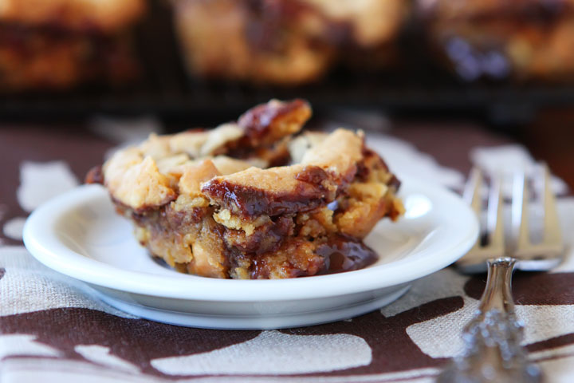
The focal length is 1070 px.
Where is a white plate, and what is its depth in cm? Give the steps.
Pixel: (244, 303)
Edge pixels: (33, 255), (473, 242)
Size in pixels = √((473 − 33)² + (255 − 242)²) = 440 px
Physical size ≈ 12.5 cm
Depth = focal length × physical size / size in pixels = 1070 × 12.5 / 440 = 30.4 cm
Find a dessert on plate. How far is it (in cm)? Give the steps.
Pixel: (254, 195)
Edge pixels: (87, 179), (400, 203)
Size in pixels = √((400 − 87)² + (203 − 179)²) = 314 px
Physical size ≈ 9.3 cm
Depth = focal length × physical size / size in pixels = 1070 × 9.3 / 314 = 31.7 cm
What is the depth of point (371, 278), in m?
0.288
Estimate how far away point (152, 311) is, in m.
0.304
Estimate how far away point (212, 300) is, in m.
0.283
